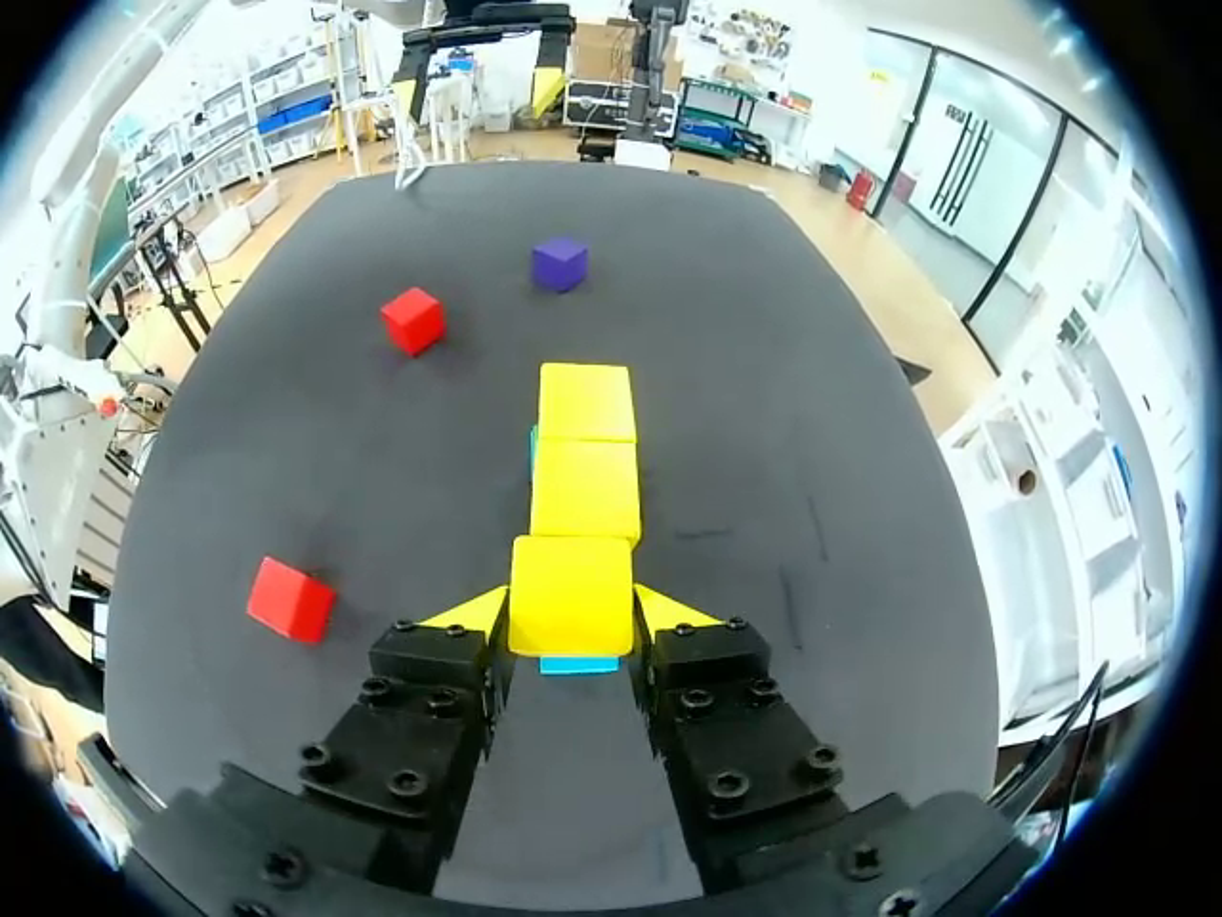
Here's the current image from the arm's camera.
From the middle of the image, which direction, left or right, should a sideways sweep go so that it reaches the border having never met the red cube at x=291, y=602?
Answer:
right
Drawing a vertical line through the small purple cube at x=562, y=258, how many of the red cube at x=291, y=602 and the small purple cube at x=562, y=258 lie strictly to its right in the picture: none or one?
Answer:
none
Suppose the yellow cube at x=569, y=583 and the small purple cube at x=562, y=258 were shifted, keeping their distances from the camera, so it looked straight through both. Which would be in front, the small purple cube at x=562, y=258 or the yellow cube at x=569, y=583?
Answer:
the yellow cube
